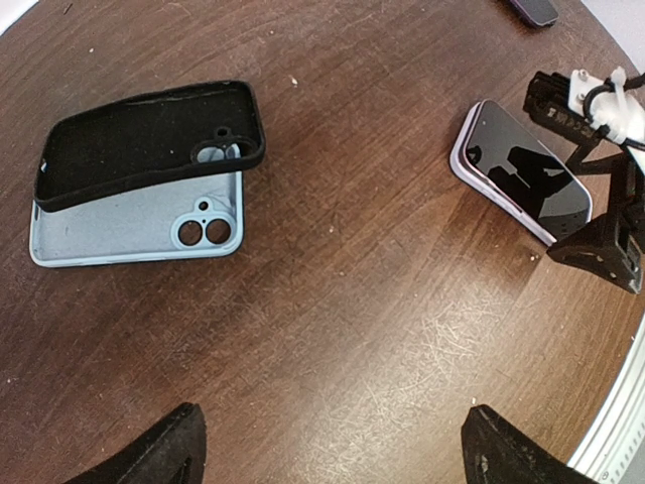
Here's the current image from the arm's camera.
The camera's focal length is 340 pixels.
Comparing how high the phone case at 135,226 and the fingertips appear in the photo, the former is higher.
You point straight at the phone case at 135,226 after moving 4.9 inches left and 0.9 inches up.
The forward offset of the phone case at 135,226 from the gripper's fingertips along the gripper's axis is 4.5 inches.
